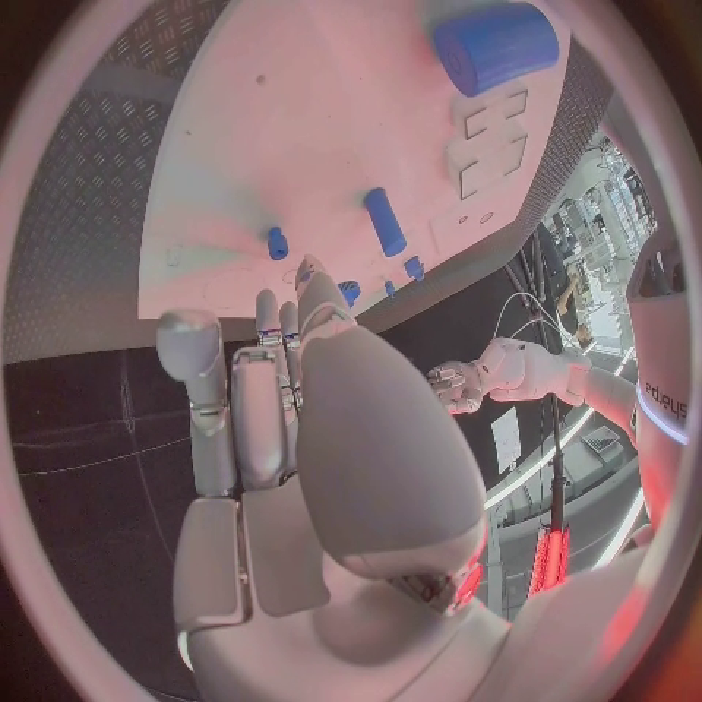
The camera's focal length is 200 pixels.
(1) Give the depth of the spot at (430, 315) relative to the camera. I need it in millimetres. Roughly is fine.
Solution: ~903 mm
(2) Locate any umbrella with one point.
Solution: can't see any umbrella
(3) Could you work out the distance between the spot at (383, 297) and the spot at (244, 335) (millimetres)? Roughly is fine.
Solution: ~268 mm
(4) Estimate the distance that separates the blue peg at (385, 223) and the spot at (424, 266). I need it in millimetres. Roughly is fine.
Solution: ~229 mm
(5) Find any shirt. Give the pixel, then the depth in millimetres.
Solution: not in frame
